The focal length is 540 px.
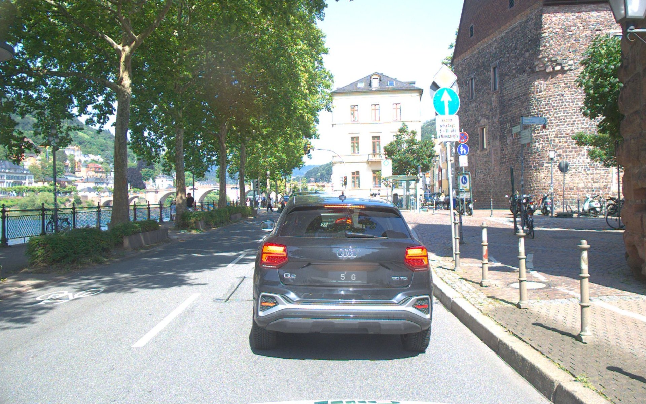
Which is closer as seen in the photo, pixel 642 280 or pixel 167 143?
pixel 642 280

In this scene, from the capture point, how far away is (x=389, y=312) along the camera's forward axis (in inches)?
192

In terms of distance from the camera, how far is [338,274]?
4954mm

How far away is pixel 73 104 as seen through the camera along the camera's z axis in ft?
77.3

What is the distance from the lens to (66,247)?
40.2 ft

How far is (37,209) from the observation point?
1925cm

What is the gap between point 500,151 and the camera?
45.3 m

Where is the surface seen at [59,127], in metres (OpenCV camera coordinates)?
(-11.42, -2.91, 23.10)

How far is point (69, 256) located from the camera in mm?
12568

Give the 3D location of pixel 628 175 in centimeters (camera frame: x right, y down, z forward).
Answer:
(440, -32, 796)

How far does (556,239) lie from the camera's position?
1531cm

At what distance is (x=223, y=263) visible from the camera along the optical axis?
1239 cm

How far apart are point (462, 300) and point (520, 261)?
3.80 m

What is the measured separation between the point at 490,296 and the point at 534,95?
36365mm

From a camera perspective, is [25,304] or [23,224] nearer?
[25,304]

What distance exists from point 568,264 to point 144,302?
287 inches

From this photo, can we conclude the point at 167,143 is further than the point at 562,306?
Yes

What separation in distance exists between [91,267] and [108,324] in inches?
263

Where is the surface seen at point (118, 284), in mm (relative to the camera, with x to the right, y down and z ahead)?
(-3887, 1509, 10074)

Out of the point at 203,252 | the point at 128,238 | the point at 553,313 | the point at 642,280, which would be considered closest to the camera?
the point at 553,313

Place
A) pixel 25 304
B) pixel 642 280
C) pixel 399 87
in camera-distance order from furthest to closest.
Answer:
pixel 399 87 → pixel 25 304 → pixel 642 280

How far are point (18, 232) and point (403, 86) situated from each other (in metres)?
56.4

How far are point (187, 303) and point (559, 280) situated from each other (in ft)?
18.0
